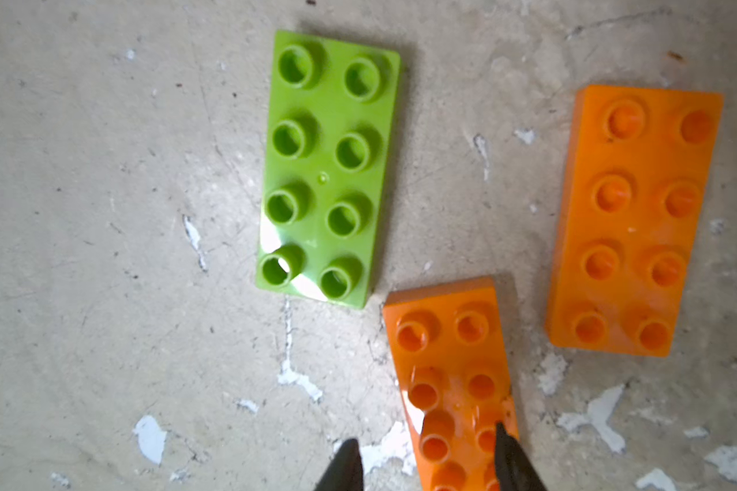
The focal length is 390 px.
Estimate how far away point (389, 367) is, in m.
0.123
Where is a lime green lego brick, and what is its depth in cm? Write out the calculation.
Pixel: (333, 82)
Edge pixels: (265, 162), (384, 177)
Apparent size = √((384 − 265)² + (177 − 162)²) = 120 px
True size ≈ 3.1 cm
Depth = focal length × true size ÷ apparent size = 390 × 3.1 ÷ 120 = 10.1 cm
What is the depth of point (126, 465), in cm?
13.9
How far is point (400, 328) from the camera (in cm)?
10.5
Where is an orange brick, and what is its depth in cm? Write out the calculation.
Pixel: (642, 132)
Edge pixels: (560, 208), (695, 228)
Apparent size = √((695 − 560)² + (228 − 208)²) = 136 px
True size ≈ 3.3 cm
Depth = focal length × true size ÷ apparent size = 390 × 3.3 ÷ 136 = 9.5 cm
